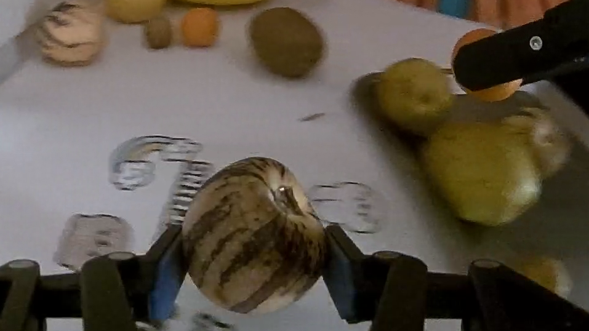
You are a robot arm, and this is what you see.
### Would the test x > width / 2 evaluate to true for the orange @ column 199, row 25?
no

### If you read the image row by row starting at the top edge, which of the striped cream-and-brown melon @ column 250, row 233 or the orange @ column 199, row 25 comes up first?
the orange

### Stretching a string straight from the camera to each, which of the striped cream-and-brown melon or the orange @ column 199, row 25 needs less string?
the striped cream-and-brown melon

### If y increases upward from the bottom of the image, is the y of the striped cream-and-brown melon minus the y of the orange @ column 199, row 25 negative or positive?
negative

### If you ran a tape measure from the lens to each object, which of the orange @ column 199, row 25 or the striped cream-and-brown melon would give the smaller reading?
the striped cream-and-brown melon

